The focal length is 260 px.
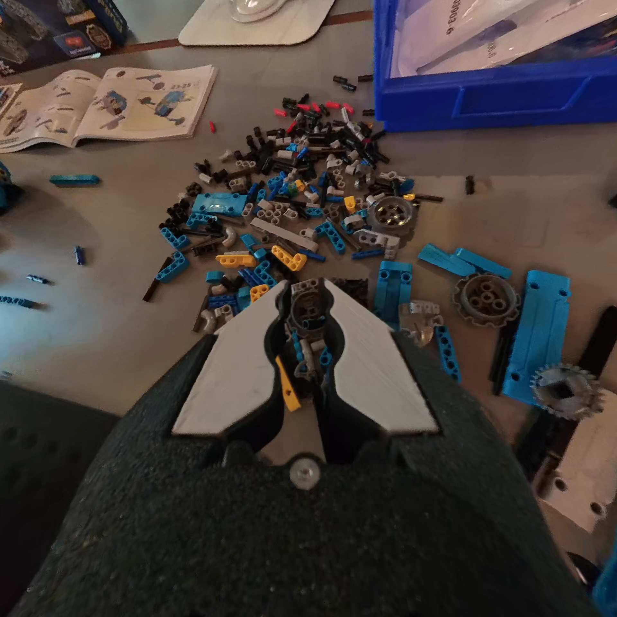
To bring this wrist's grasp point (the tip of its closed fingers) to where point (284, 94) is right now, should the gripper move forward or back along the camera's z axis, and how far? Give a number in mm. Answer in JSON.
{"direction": "forward", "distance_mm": 153}

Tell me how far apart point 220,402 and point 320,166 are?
25.1cm

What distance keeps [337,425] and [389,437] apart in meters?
0.017

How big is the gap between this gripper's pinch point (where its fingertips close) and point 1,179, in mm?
428

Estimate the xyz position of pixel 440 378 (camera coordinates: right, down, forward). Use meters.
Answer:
(0.039, 0.021, 0.077)

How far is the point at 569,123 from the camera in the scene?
8.50 inches

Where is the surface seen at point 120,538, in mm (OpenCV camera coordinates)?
(-31, 38, 43)

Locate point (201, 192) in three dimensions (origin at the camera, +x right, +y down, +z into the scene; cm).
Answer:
(-11.5, -12.3, 27.6)

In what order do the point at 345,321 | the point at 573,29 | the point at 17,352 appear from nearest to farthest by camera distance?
1. the point at 345,321
2. the point at 573,29
3. the point at 17,352

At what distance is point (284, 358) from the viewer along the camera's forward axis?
7.57 inches

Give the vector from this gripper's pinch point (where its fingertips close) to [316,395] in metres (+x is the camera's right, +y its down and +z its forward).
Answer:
(0.006, 0.075, 0.026)

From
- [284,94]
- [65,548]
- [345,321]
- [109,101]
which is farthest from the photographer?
[109,101]

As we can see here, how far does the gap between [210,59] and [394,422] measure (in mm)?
505

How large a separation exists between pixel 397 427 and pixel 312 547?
0.032m

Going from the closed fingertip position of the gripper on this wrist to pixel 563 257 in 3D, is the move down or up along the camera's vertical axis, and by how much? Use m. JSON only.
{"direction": "up", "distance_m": 0.021}

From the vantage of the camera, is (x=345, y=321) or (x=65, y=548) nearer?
(x=65, y=548)

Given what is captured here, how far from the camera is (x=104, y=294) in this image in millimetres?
252

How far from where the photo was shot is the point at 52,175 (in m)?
0.324

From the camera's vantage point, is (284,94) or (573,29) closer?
(573,29)

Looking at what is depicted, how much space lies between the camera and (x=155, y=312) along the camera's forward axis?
0.234 metres

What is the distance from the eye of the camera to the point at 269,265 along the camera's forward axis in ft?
0.719

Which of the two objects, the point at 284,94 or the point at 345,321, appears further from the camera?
the point at 284,94

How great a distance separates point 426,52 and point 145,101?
13.63 inches

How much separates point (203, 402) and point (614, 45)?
1.303ft

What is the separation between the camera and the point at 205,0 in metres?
0.414

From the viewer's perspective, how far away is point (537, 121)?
0.216 metres

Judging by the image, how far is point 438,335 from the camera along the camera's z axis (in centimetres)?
17.5
